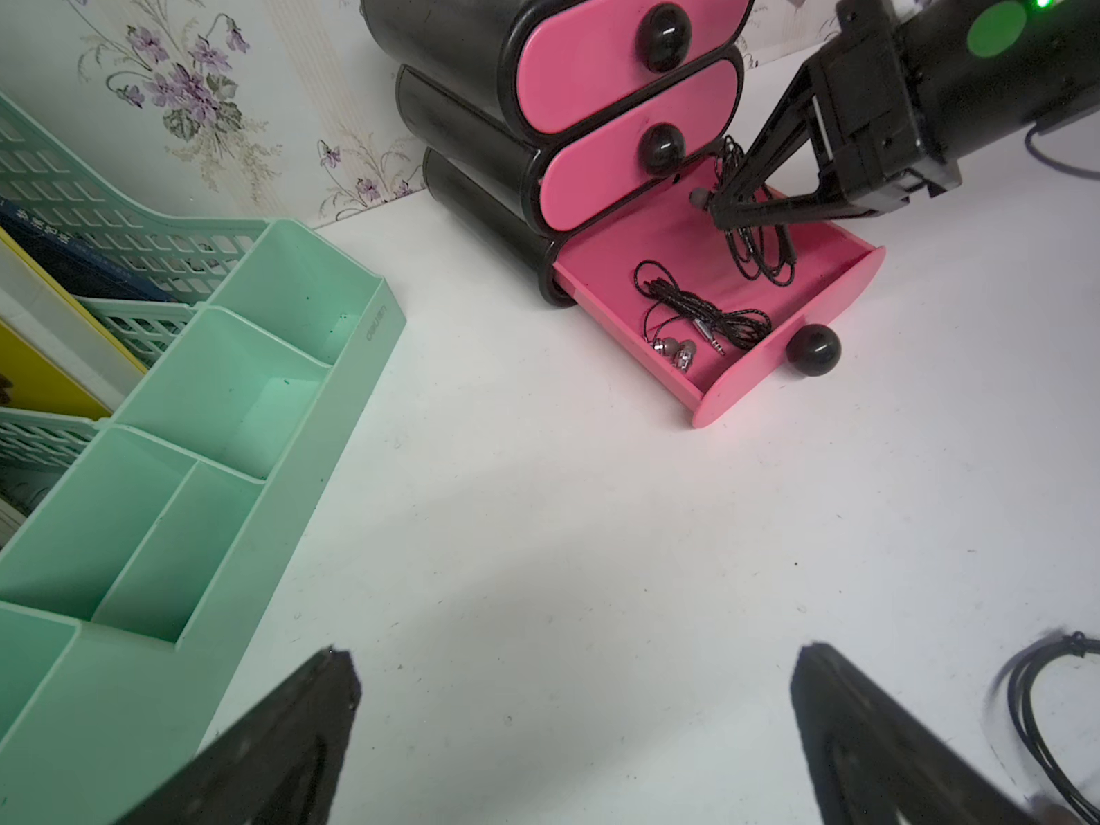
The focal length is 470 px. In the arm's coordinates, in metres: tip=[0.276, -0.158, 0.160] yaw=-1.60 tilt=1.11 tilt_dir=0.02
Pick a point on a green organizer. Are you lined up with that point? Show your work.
Green organizer: pixel (78, 664)
Going straight down, the gripper lands at: (608, 729)
Error right in the image ≈ -0.199 m
Error up in the image ≈ 0.016 m
Image right, in the arm's axes = (cos(yaw), sin(yaw)) = (cos(-1.60), sin(-1.60)) = (-0.029, -1.000)
Image up, in the arm's axes = (-sin(yaw), cos(yaw)) = (1.000, -0.029)
Move = error right · image right + error up · image up = -0.199 · (-0.029, -1.000) + 0.016 · (1.000, -0.029) = (0.022, 0.199) m
Goal = tip + move = (0.276, -0.158) + (0.022, 0.199) = (0.298, 0.041) m
Length of the move = √(0.022² + 0.199²) = 0.200 m
Lined up (within 0.02 m)? 0.200 ≥ 0.02, so no
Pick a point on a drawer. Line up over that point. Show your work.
Drawer: pixel (567, 180)
Going straight down, the gripper lands at: (608, 729)
Error right in the image ≈ -0.009 m
Error up in the image ≈ 0.258 m
Image right, in the arm's axes = (cos(yaw), sin(yaw)) = (cos(-1.60), sin(-1.60)) = (-0.029, -1.000)
Image up, in the arm's axes = (-sin(yaw), cos(yaw)) = (1.000, -0.029)
Move = error right · image right + error up · image up = -0.009 · (-0.029, -1.000) + 0.258 · (1.000, -0.029) = (0.258, 0.002) m
Goal = tip + move = (0.276, -0.158) + (0.258, 0.002) = (0.534, -0.156) m
Length of the move = √(0.258² + 0.002²) = 0.258 m
Lined up to begin with (within 0.02 m)? 0.258 ≥ 0.02, so no
